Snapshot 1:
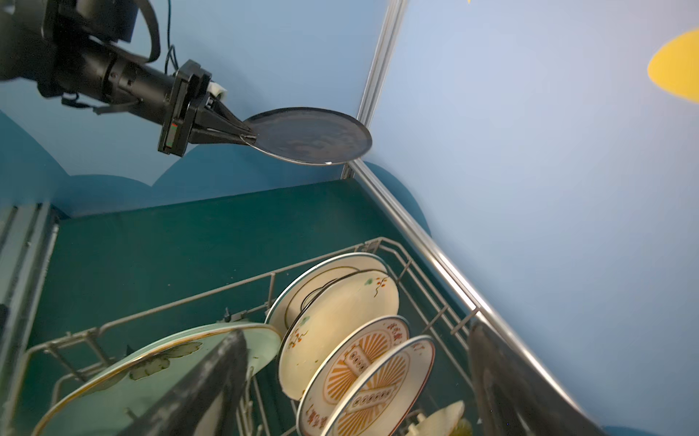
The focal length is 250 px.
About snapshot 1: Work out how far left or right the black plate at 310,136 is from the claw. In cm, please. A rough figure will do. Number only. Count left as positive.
+6

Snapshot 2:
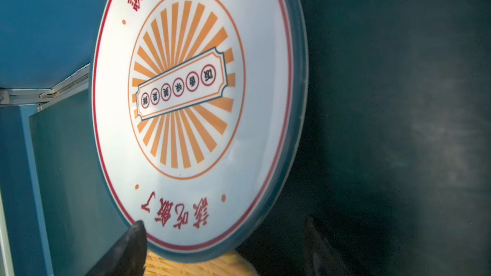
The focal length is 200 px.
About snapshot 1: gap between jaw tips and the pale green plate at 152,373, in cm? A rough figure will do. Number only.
26

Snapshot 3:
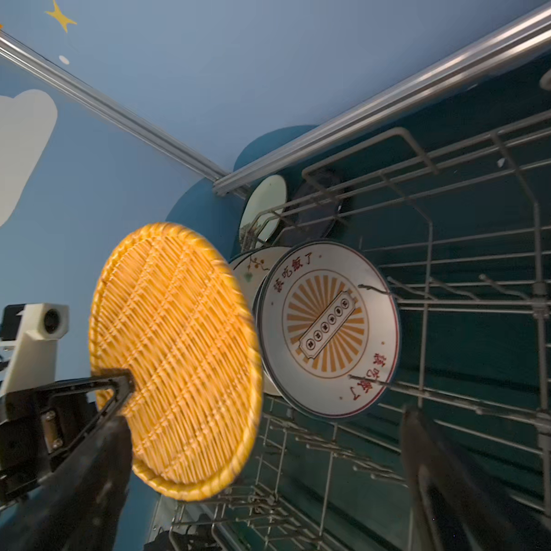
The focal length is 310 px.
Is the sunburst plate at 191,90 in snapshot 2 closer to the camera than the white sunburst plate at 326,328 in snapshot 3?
yes

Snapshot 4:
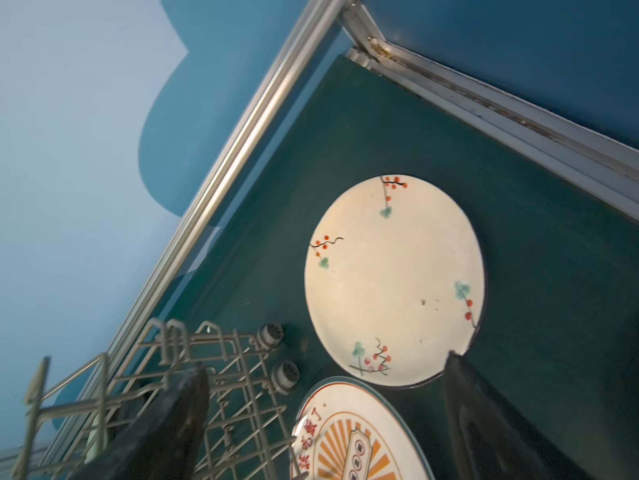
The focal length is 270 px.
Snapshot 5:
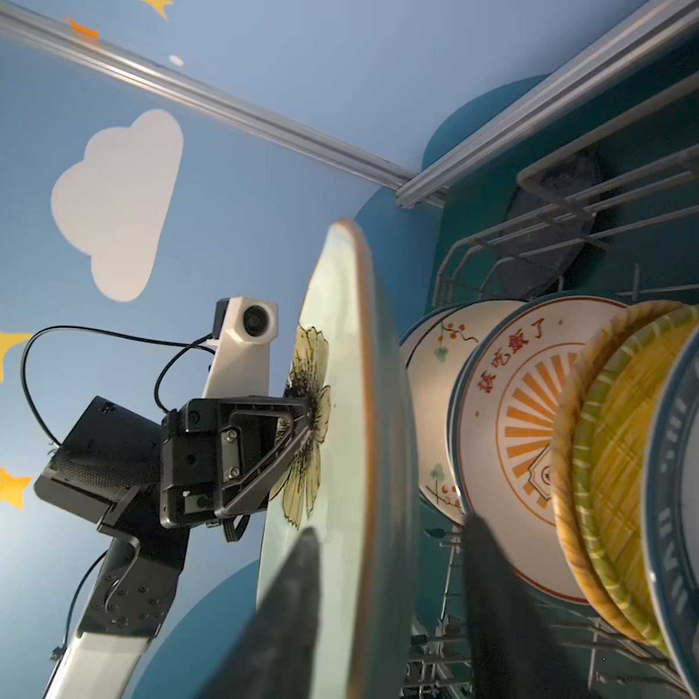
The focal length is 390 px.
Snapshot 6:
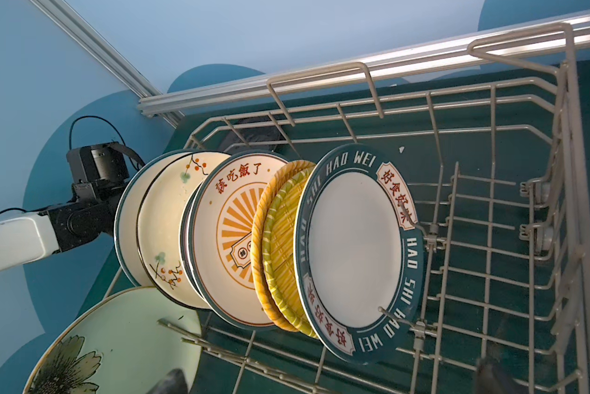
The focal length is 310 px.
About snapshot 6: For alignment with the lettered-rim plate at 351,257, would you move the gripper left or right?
right

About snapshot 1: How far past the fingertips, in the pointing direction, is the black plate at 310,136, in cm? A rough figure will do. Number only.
32

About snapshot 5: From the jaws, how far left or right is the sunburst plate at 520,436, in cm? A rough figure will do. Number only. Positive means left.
-10

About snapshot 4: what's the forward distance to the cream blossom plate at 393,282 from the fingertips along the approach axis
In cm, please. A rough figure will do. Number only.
16

